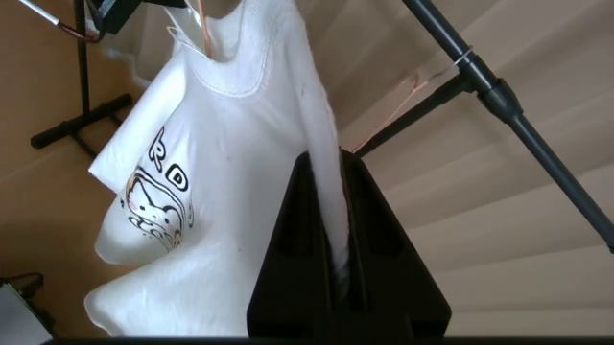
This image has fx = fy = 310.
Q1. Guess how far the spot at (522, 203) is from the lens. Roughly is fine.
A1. About 69 cm

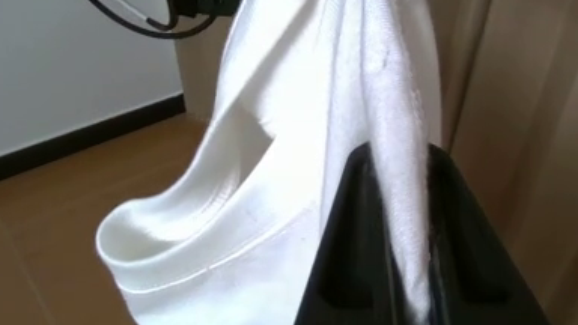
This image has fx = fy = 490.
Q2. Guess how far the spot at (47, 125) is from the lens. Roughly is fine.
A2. About 190 cm

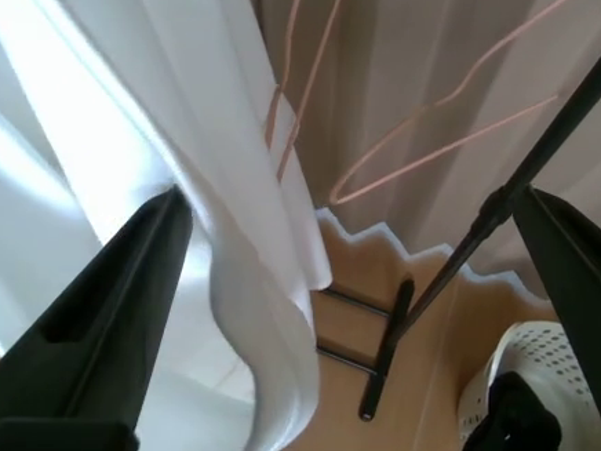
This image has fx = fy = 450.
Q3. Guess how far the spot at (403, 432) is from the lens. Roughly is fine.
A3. About 108 cm

